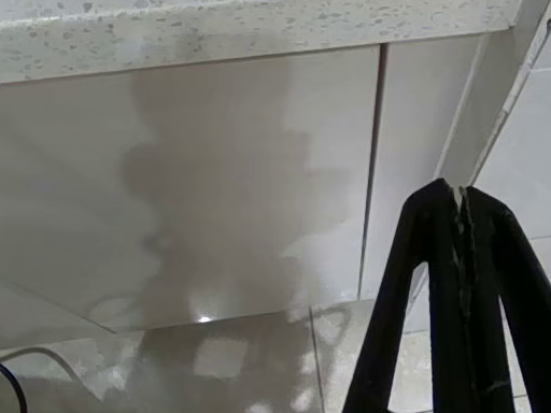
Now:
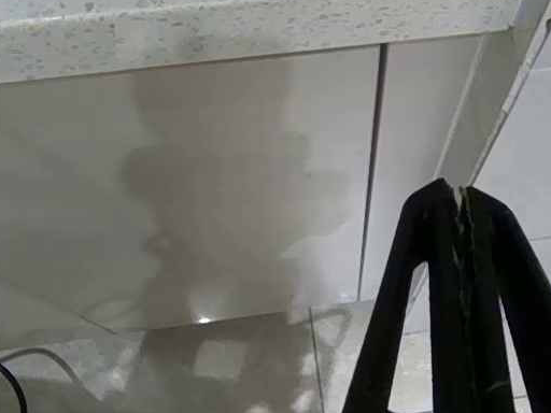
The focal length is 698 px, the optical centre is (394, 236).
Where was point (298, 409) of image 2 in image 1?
[298, 407]
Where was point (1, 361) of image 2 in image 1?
[1, 361]
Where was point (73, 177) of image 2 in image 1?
[72, 177]
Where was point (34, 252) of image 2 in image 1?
[34, 251]
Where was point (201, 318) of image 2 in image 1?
[201, 317]
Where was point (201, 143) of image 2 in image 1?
[201, 143]
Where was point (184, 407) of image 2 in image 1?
[184, 406]
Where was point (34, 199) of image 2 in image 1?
[34, 199]
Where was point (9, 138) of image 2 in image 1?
[7, 138]
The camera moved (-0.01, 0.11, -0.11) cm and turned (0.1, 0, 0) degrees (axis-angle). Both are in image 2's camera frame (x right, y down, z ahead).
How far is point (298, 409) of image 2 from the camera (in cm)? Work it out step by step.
Same point in image 1: (298, 407)
Lens distortion: small
Without the rotation = (298, 407) rotated by (-0.1, 0, 0) degrees = (298, 408)
Disparity in y = 408 - 409 = -1 px, too small to triangulate
Depth: about 102.6 cm
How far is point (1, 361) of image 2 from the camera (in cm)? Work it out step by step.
Same point in image 1: (1, 361)
Lens distortion: small
Without the rotation = (1, 361) rotated by (-0.1, 0, 0) degrees = (1, 362)
Disparity in y = 362 - 361 = 1 px, too small to triangulate
Depth: about 103.2 cm
